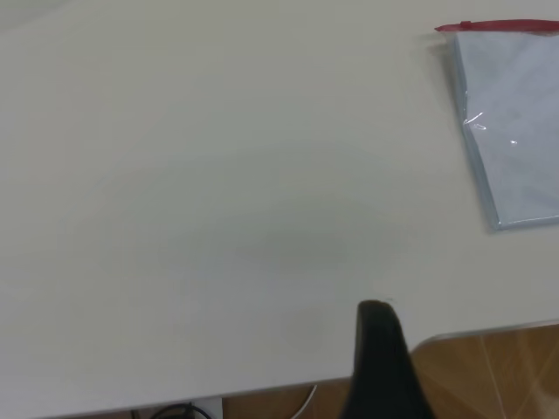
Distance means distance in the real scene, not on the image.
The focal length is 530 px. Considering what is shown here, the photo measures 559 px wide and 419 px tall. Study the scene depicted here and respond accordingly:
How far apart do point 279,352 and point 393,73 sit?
1.051ft

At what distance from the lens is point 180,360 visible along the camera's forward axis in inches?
17.98

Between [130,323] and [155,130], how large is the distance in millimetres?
202

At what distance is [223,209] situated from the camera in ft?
1.692

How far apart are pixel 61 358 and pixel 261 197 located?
0.742 feet

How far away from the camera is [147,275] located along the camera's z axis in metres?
0.489

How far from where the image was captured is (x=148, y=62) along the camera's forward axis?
23.42 inches

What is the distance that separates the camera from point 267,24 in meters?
0.614

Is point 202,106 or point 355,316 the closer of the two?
point 355,316

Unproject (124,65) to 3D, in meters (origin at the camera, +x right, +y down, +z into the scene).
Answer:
(-0.177, -0.166, 0.594)

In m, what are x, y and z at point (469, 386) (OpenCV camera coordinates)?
(0.424, 0.394, 1.245)

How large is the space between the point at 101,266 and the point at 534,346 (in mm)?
1116

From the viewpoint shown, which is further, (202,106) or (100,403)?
(202,106)

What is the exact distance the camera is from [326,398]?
45.27 inches

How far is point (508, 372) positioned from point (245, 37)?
1028mm

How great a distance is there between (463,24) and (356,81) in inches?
5.01

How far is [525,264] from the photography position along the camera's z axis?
0.484 m

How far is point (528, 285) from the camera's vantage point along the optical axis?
0.475m

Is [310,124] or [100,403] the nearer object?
[100,403]

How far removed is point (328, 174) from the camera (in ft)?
1.737

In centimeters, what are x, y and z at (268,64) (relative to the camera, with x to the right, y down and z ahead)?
(-1.9, -16.7, 59.0)
